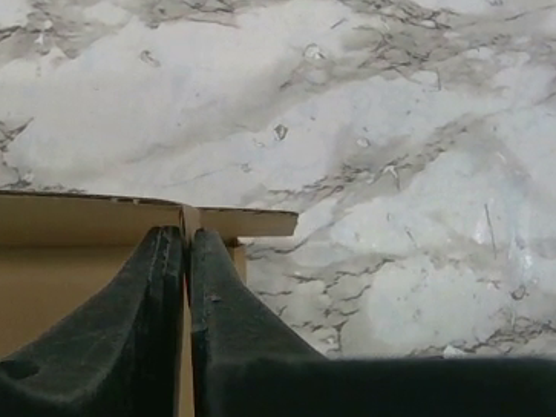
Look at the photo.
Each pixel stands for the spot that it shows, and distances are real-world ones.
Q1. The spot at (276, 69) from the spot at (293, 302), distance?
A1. 11.8cm

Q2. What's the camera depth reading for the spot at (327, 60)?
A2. 34.4cm

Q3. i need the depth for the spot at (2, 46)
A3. 34.2cm

